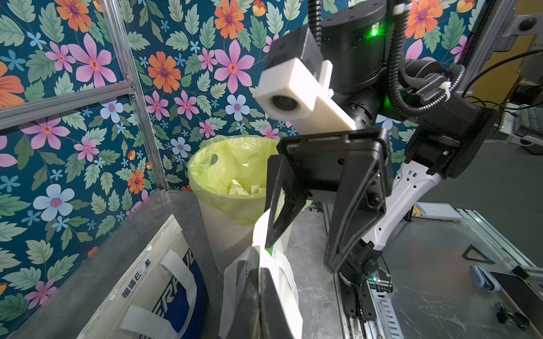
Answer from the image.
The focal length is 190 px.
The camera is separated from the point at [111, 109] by 0.615 m.
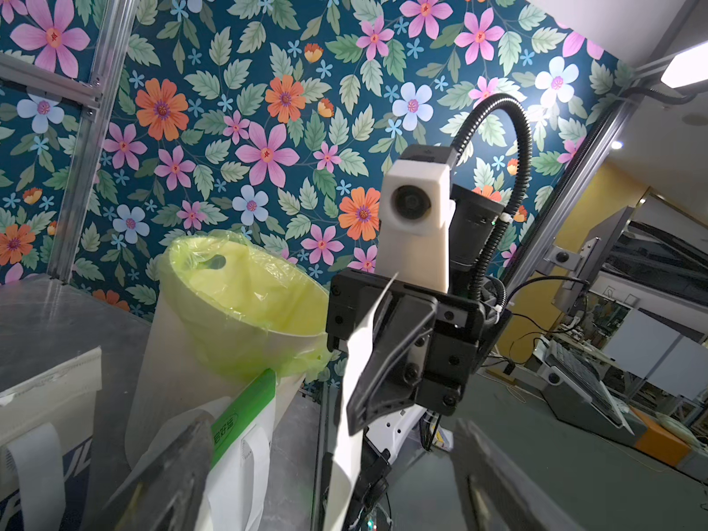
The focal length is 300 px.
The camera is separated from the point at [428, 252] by 0.184 m.
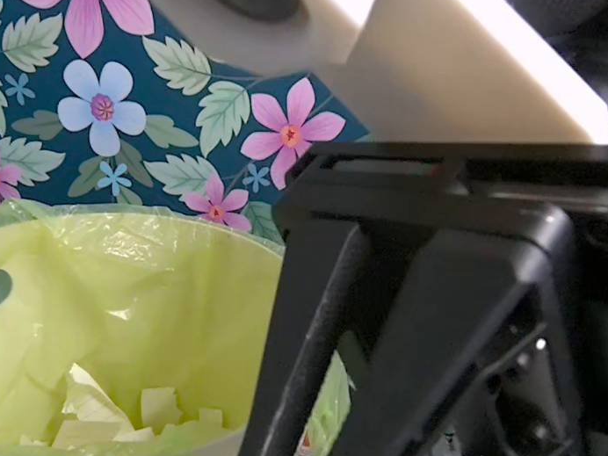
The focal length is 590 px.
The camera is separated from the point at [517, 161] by 0.114 m.
